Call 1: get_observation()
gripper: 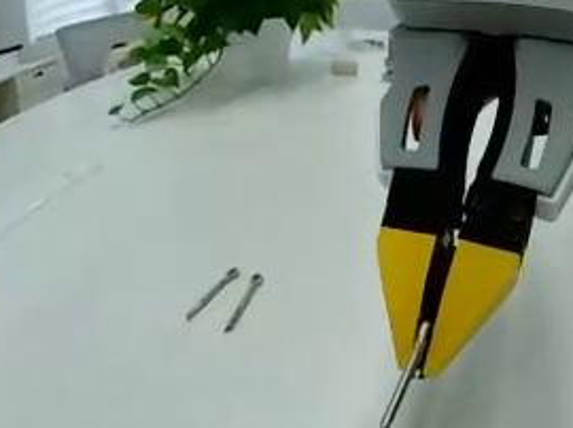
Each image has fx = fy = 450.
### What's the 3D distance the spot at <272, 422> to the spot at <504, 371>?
4.8 inches.

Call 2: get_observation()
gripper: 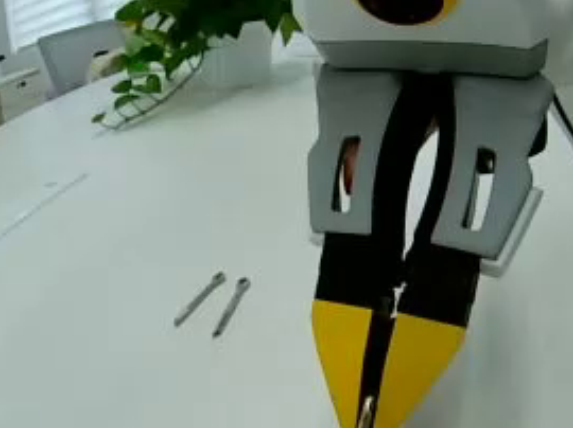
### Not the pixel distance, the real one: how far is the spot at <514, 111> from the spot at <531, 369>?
5.8 inches.

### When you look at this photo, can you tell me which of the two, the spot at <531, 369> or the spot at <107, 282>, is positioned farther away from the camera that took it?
The spot at <107, 282>.

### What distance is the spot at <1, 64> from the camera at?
118.0 inches.

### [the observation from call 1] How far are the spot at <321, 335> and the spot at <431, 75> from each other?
5.9 inches.

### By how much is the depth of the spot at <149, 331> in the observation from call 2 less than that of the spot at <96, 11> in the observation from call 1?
107.2 inches.

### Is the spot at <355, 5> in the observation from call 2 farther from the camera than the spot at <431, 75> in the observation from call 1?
No.

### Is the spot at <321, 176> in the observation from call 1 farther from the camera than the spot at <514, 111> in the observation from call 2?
Yes.

